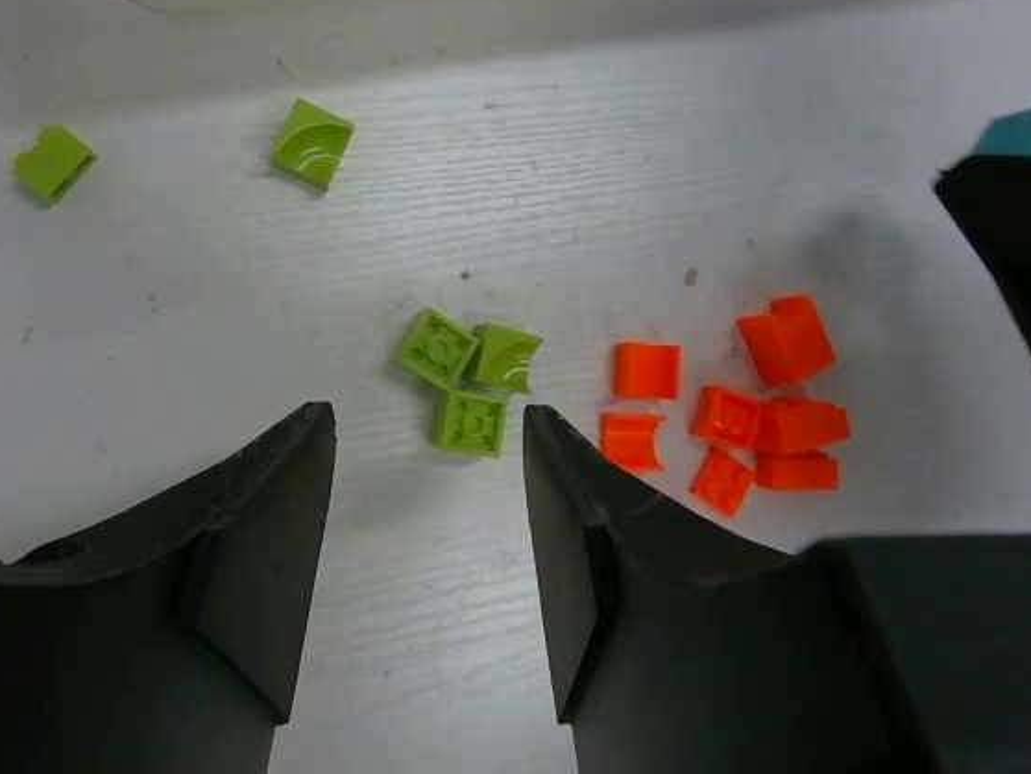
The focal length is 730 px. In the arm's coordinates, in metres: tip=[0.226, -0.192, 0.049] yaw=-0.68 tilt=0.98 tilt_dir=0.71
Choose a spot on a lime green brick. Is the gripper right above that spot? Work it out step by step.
Lime green brick: pixel (438, 348)
Where the gripper would land: (402, 414)
Offset right in the image ≈ 0.008 m
Offset up in the image ≈ 0.018 m
Image right, in the arm's axes = (cos(yaw), sin(yaw)) = (cos(-0.68), sin(-0.68)) = (0.778, -0.629)
Image up, in the arm's axes = (-sin(yaw), cos(yaw)) = (0.629, 0.778)
Move = offset right × image right + offset up × image up = 0.008 × (0.778, -0.629) + 0.018 × (0.629, 0.778) = (0.018, 0.009) m
New position = tip + move = (0.226, -0.192) + (0.018, 0.009) = (0.244, -0.183) m
Distance to move = √(0.018² + 0.009²) = 0.02012 m
Lined up (within 0.02 m)? 0.02012 ≥ 0.02, so no
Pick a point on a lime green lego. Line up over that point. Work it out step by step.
Lime green lego: pixel (58, 163)
Where the gripper would land: (402, 414)
Offset right in the image ≈ -0.082 m
Offset up in the image ≈ 0.061 m
Image right, in the arm's axes = (cos(yaw), sin(yaw)) = (cos(-0.68), sin(-0.68)) = (0.778, -0.629)
Image up, in the arm's axes = (-sin(yaw), cos(yaw)) = (0.629, 0.778)
Move = offset right × image right + offset up × image up = -0.082 × (0.778, -0.629) + 0.061 × (0.629, 0.778) = (-0.025, 0.099) m
New position = tip + move = (0.226, -0.192) + (-0.025, 0.099) = (0.201, -0.093) m
Distance to move = √((-0.025)² + 0.099²) = 0.102 m
Already lined up (within 0.02 m)? 0.102 ≥ 0.02, so no
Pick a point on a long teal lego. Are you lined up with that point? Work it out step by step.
Long teal lego: pixel (998, 141)
Where the gripper would land: (402, 414)
Offset right in the image ≈ 0.148 m
Offset up in the image ≈ 0.070 m
Image right, in the arm's axes = (cos(yaw), sin(yaw)) = (cos(-0.68), sin(-0.68)) = (0.778, -0.629)
Image up, in the arm's axes = (-sin(yaw), cos(yaw)) = (0.629, 0.778)
Move = offset right × image right + offset up × image up = 0.148 × (0.778, -0.629) + 0.070 × (0.629, 0.778) = (0.159, -0.039) m
New position = tip + move = (0.226, -0.192) + (0.159, -0.039) = (0.385, -0.231) m
Distance to move = √(0.159² + (-0.039)²) = 0.164 m
Lined up (within 0.02 m)? 0.164 ≥ 0.02, so no
